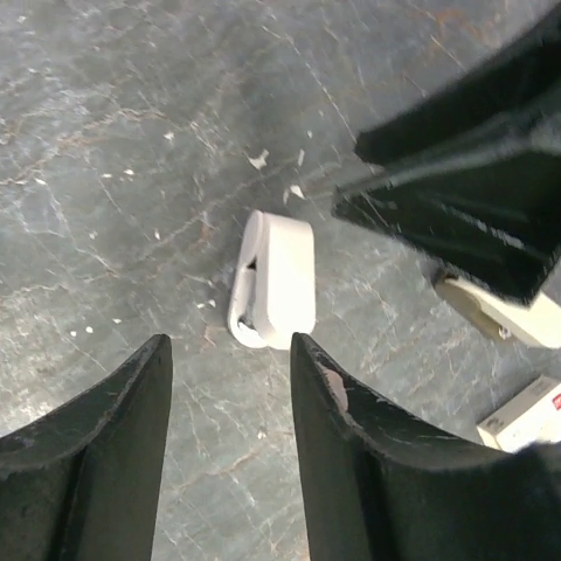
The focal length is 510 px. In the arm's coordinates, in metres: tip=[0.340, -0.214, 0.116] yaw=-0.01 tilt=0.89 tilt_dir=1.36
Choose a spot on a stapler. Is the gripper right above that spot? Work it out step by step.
Stapler: pixel (275, 282)
Going straight down, the gripper lands at: (182, 316)
Offset right in the picture ≈ 0.036 m
Offset up in the picture ≈ 0.016 m
Picture right, in the arm's axes = (cos(yaw), sin(yaw)) = (cos(-0.01), sin(-0.01)) = (1.000, -0.010)
Picture up, in the arm's axes = (-sin(yaw), cos(yaw)) = (0.010, 1.000)
Move = offset right * picture right + offset up * picture up = 0.036 * (1.000, -0.010) + 0.016 * (0.010, 1.000) = (0.036, 0.016) m
New position = tip + move = (0.340, -0.214) + (0.036, 0.016) = (0.376, -0.198) m
Length of the move = sqrt(0.036^2 + 0.016^2) = 0.039 m
Lined up (within 0.02 m)? 0.039 >= 0.02, so no
